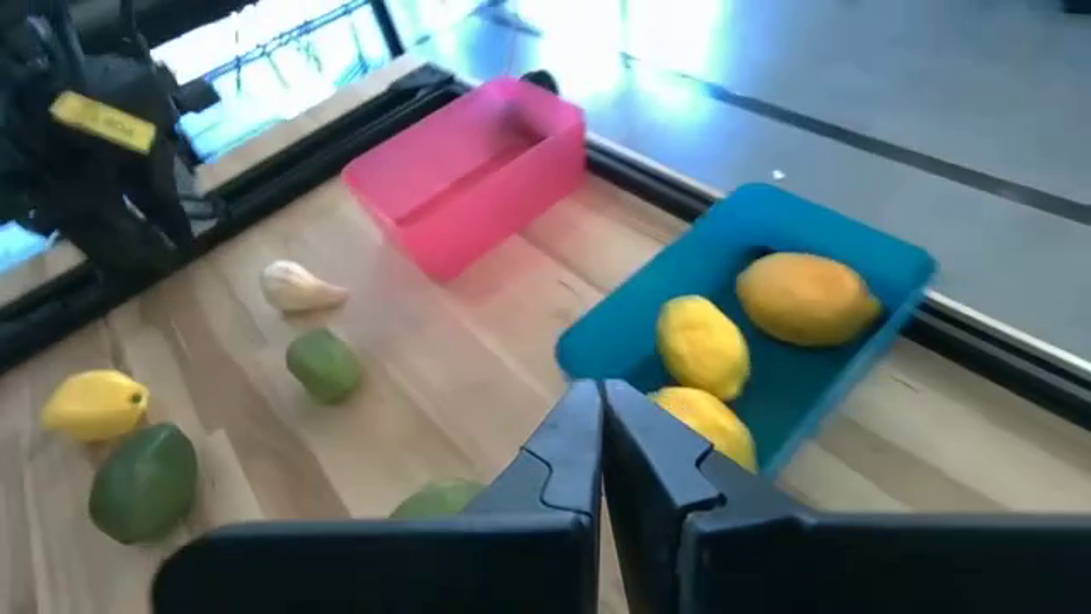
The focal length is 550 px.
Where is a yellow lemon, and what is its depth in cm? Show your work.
Location: (691, 403)
Edges: (669, 387), (754, 453)
Span in pixels = √((754 - 669)² + (453 - 387)²) = 108 px
Physical span ≈ 5.3 cm
Depth = focal length · physical span / span in pixels = 550 · 5.3 / 108 = 27.0 cm
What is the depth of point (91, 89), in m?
0.29
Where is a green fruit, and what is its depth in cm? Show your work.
Location: (145, 478)
Edges: (109, 455), (185, 515)
Span in pixels = √((185 - 109)² + (515 - 455)²) = 97 px
Physical span ≈ 5.8 cm
Depth = focal length · physical span / span in pixels = 550 · 5.8 / 97 = 32.9 cm
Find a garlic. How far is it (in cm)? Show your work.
Location: (297, 292)
Edges: (261, 272), (326, 306)
Span in pixels = √((326 - 261)² + (306 - 272)²) = 73 px
Physical span ≈ 5.9 cm
Depth = focal length · physical span / span in pixels = 550 · 5.9 / 73 = 44.5 cm
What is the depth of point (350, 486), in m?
0.35
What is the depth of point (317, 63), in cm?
288.7
